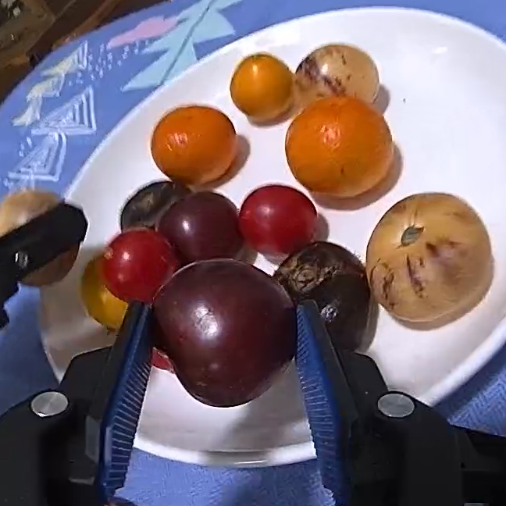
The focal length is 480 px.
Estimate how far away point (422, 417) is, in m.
0.072
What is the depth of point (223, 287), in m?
0.117
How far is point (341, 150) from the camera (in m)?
0.189
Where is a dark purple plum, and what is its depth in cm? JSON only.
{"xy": [224, 333], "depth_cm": 11.1}
